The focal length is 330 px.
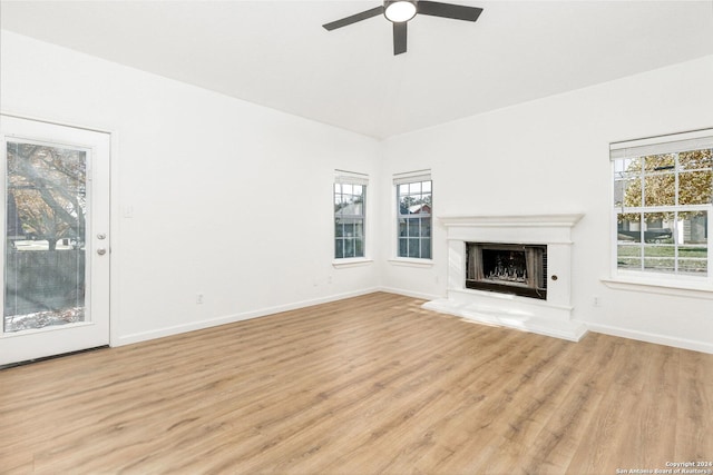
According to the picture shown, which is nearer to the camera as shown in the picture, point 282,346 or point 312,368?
point 312,368

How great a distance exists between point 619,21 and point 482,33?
1.01m

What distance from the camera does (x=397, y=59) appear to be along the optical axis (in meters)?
3.16

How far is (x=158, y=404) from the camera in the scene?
215 cm

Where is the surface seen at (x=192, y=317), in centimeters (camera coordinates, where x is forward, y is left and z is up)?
(373, 185, -90)

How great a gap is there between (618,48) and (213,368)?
14.6 feet

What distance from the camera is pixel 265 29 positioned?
2.71 metres

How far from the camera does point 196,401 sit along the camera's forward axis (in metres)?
2.19

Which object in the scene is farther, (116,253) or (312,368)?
(116,253)

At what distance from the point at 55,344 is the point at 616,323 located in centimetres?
551

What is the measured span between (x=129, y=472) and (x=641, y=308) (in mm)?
4413

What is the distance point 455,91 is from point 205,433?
4005 mm

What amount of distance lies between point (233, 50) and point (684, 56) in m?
4.16

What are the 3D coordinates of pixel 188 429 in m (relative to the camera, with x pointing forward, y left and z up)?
(1.87, 0.94, -1.09)

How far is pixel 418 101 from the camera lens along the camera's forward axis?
4.21 meters

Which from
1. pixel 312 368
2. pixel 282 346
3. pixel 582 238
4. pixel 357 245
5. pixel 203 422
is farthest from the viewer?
pixel 357 245

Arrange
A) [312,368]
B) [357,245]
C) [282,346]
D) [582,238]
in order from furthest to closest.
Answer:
[357,245] > [582,238] > [282,346] > [312,368]

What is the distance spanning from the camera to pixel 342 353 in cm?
302

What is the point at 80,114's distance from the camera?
305 cm

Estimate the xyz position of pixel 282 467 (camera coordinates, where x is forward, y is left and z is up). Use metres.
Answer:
(1.57, 0.35, -1.09)

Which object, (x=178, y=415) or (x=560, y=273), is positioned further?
(x=560, y=273)

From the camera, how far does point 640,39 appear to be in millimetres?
2809

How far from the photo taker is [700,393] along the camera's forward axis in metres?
2.30
